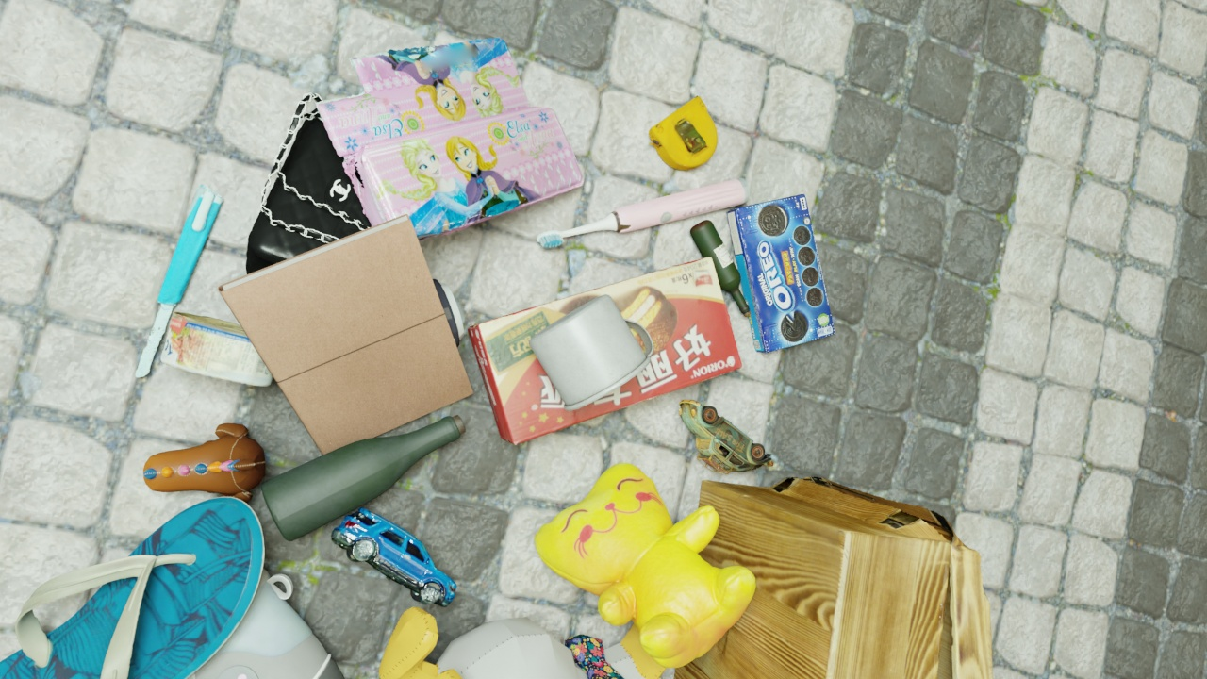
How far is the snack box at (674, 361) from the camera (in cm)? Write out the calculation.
Opposite edges: (485, 387), (728, 311)
Actual size ≈ 23.9 cm
Apparent size = √((728 − 485)² + (387 − 311)²) = 255 px
Focal length ≈ 870 px
Depth = focal length × actual size / apparent size = 870 × 23.9 / 255 = 81.5 cm
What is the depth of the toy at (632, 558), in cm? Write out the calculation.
Opposite edges: (591, 488), (722, 637)
Actual size ≈ 17.7 cm
Apparent size = √((722 − 591)² + (637 − 488)²) = 198 px
Depth = focal length × actual size / apparent size = 870 × 17.7 / 198 = 77.8 cm
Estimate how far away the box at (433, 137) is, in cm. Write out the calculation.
Opposite edges: (349, 181), (553, 112)
Actual size ≈ 18.2 cm
Apparent size = √((553 − 349)² + (181 − 112)²) = 215 px
Depth = focal length × actual size / apparent size = 870 × 18.2 / 215 = 73.6 cm
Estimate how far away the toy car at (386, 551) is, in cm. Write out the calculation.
Opposite edges: (340, 523), (455, 594)
Actual size ≈ 11.8 cm
Apparent size = √((455 − 340)² + (594 − 523)²) = 135 px
Depth = focal length × actual size / apparent size = 870 × 11.8 / 135 = 76.0 cm
